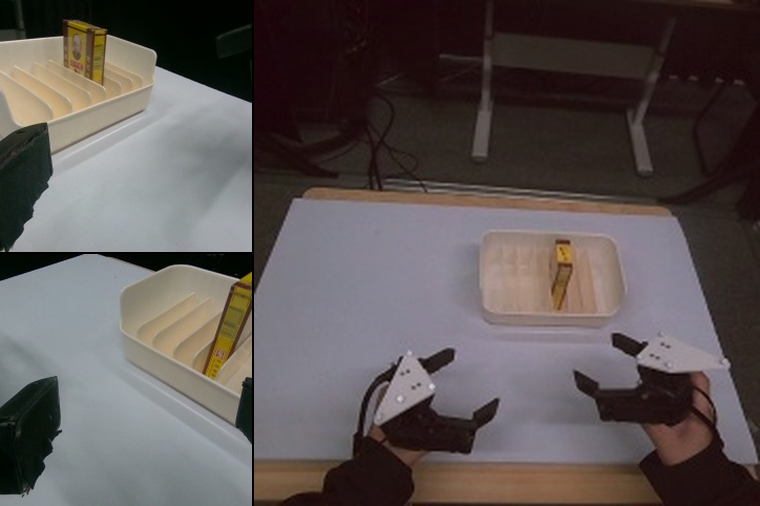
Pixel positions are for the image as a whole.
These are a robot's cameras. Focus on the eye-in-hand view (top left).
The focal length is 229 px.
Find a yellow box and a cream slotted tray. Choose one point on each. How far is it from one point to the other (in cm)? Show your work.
Yellow box: at (85, 49), depth: about 28.6 cm
Cream slotted tray: at (71, 128), depth: about 26.1 cm
Gap in the image plane: about 9.9 cm
Depth gap = 28.6 - 26.1 = 2.5 cm
Straight-line distance = sqrt(gap in the image plane^2 + depth gap^2) = sqrt(9.9^2 + 2.5^2) = 10.2 cm
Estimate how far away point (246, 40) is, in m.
0.238
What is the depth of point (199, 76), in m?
0.767
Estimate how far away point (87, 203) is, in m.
0.217
